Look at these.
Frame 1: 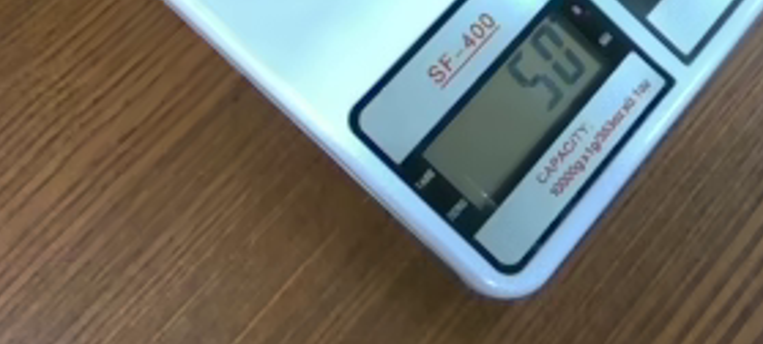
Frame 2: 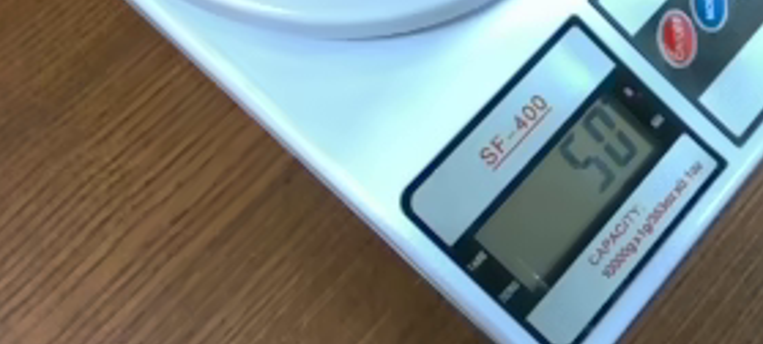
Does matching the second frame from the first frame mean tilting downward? No.
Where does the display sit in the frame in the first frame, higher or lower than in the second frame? Higher.
